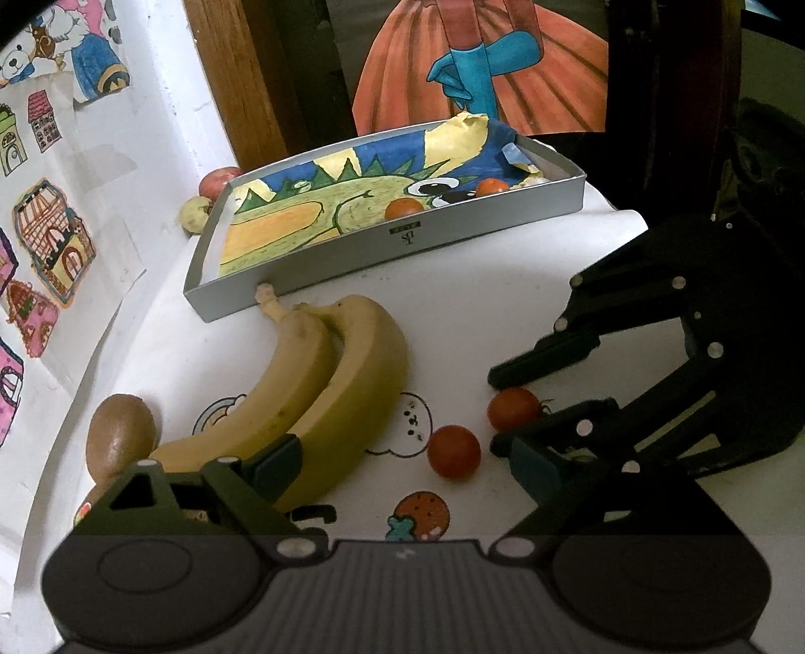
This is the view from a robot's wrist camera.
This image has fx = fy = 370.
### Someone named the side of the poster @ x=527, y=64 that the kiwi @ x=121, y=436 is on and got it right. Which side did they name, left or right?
Left

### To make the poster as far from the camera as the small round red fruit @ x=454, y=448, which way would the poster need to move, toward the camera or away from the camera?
Toward the camera

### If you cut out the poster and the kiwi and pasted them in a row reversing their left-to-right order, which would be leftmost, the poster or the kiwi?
The poster

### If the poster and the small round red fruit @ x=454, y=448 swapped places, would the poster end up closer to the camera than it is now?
Yes

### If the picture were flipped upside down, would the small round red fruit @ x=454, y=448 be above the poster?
Yes

